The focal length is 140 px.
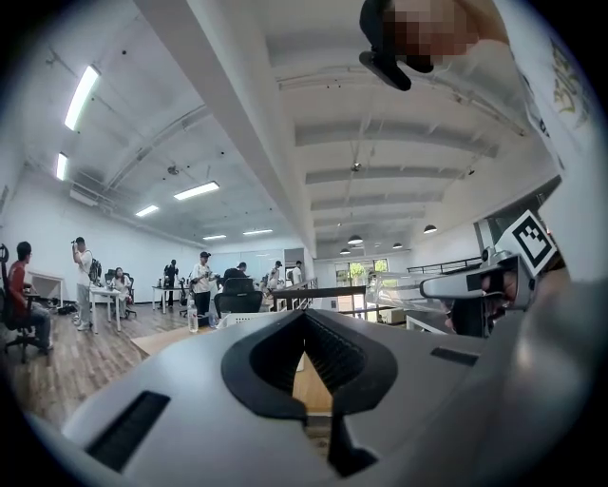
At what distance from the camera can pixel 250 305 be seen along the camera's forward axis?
1.40 m

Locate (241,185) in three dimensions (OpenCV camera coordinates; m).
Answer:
(-1.670, -1.532, 3.684)

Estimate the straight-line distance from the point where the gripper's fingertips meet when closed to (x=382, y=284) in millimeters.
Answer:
137

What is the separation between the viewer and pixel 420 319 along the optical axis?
2.736ft

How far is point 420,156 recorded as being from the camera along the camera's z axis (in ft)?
8.97

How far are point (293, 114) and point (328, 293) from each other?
2731 millimetres

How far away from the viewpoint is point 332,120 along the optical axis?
2080 mm

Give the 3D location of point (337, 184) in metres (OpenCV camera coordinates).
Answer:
(1.053, -1.648, 4.000)

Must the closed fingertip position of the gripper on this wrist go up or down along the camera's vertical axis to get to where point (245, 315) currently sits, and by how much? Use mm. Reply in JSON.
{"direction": "down", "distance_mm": 347}

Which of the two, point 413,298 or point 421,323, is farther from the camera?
point 421,323

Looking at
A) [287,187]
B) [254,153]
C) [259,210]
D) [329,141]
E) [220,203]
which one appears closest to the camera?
[254,153]

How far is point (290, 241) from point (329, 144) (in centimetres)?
397.0

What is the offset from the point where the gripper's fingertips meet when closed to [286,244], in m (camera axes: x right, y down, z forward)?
(-0.641, 0.147, 5.726)

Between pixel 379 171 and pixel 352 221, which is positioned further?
pixel 352 221

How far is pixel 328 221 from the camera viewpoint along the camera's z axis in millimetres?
5915

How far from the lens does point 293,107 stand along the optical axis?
1.83 metres

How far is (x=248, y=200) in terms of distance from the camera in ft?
14.67

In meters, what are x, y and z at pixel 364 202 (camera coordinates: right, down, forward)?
(2.188, -1.331, 4.716)

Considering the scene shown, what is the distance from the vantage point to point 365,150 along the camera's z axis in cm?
272.6

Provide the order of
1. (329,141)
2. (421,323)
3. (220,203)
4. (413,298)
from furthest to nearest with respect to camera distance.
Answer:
(220,203), (329,141), (421,323), (413,298)

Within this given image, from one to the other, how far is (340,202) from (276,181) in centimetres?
383.5

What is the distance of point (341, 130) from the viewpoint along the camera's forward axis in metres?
2.27

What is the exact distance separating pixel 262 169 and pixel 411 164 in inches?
158.41

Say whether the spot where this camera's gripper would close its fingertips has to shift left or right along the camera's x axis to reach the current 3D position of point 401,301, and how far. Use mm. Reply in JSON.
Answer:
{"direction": "right", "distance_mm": 134}

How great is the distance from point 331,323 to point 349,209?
5479 millimetres

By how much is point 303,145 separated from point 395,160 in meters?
2.44

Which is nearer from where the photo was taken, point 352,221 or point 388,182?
point 388,182
